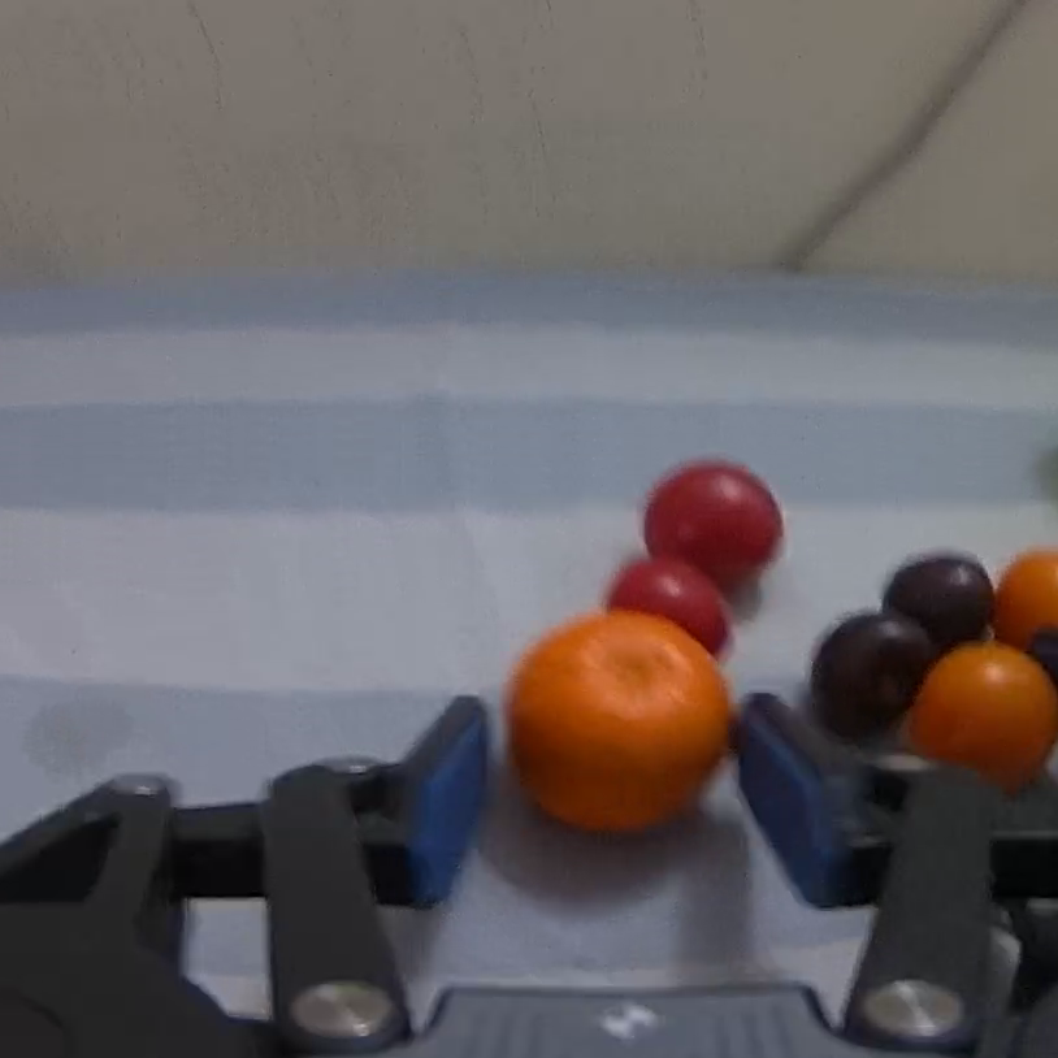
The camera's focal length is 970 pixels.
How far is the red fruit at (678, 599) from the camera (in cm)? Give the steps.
Physical size ≈ 2.4 cm
Edges: (618, 573), (728, 621)
Size in the image = √((728 − 618)² + (621 − 573)²) = 120 px
Distance = focal length × physical size ÷ size in the image = 970 × 2.4 ÷ 120 = 19.4 cm
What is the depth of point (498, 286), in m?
0.371
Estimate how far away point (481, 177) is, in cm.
38.0
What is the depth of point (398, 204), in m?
0.378
